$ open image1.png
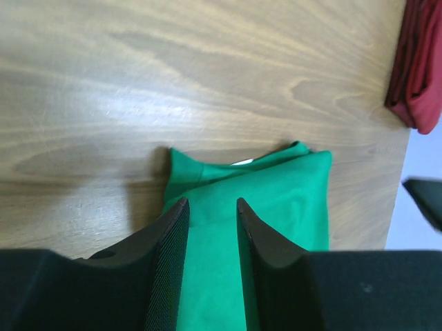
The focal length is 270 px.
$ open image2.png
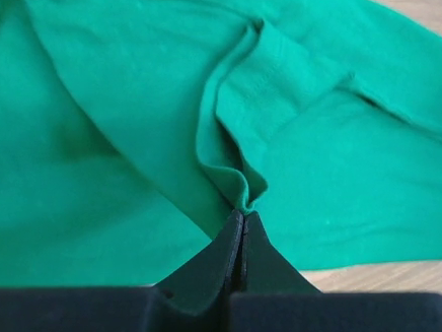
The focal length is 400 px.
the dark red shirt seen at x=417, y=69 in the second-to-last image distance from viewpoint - 0.450 m
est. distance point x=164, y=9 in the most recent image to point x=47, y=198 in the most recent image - 0.124 m
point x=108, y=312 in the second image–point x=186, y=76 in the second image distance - 0.221 m
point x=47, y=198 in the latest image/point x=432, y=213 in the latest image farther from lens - point x=432, y=213 in the latest image
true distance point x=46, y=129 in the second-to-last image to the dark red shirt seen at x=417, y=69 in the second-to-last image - 0.543 m
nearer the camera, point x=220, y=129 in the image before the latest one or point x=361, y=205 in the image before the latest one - point x=220, y=129 in the image before the latest one
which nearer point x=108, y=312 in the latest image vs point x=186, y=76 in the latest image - point x=108, y=312 in the latest image
